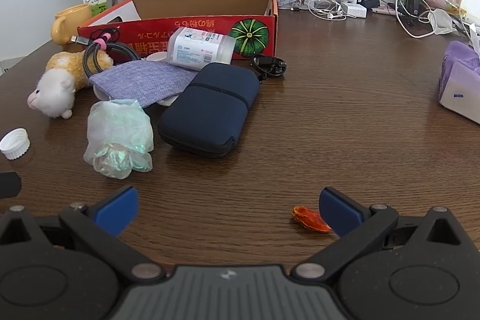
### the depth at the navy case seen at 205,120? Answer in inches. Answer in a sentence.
Measured from the camera, the navy case seen at 205,120 is 9.6 in away.

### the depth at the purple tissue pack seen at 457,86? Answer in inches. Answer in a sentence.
Measured from the camera, the purple tissue pack seen at 457,86 is 10.4 in away.

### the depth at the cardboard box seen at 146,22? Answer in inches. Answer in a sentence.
Measured from the camera, the cardboard box seen at 146,22 is 15.1 in away.

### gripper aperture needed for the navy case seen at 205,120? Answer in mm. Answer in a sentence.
The width of the navy case seen at 205,120 is 67 mm.

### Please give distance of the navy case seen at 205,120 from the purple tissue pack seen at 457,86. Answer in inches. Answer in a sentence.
The segment joining the navy case seen at 205,120 and the purple tissue pack seen at 457,86 has a length of 12.3 in.

